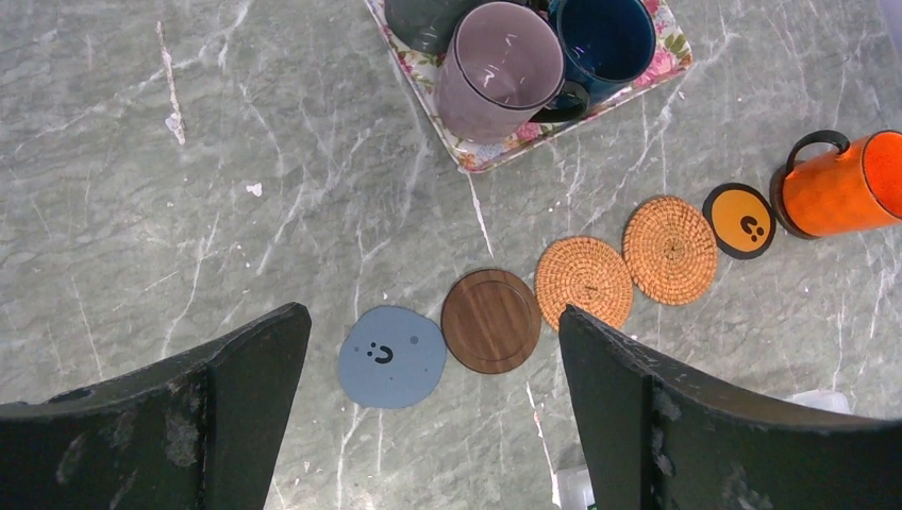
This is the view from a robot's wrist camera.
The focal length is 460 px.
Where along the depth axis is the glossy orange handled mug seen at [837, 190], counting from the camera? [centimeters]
43.0 cm.
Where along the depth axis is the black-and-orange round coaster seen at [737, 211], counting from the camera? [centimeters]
48.2 cm.
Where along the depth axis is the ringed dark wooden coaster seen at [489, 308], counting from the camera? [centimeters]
39.8 cm.
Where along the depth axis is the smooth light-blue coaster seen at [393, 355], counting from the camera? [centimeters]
37.7 cm.
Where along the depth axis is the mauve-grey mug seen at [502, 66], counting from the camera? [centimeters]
39.4 cm.
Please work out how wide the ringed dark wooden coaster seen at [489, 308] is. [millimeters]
The ringed dark wooden coaster seen at [489, 308]: about 87 mm.
